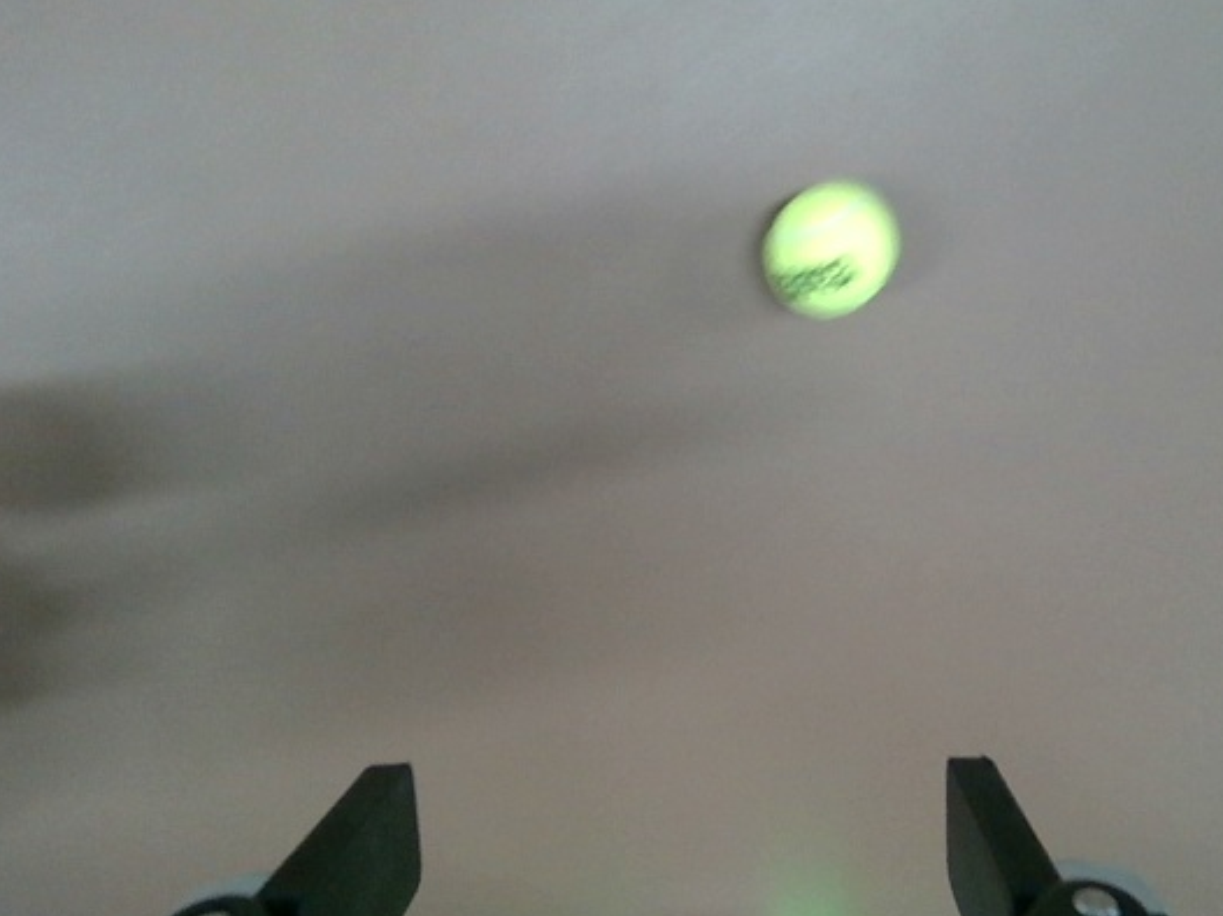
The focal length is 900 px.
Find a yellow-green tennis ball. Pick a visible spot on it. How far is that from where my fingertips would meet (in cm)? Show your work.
Where the fingertips would meet: at (683, 775), depth ≈ 16.4 cm
Yellow-green tennis ball: at (833, 240), depth ≈ 47.0 cm
Ahead = object depth - fingertip depth = 47.0 - 16.4 = 30.6 cm
Right of the fingertips ≈ 5.8 cm
Down from the fingertips ≈ -16.8 cm
Total distance = √(ahead² + right² + down²) = √(30.6² + 5.8² + (-16.8)²) = 35.4 cm
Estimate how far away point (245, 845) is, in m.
0.633
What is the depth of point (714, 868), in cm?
68.0
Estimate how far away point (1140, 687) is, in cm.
65.8
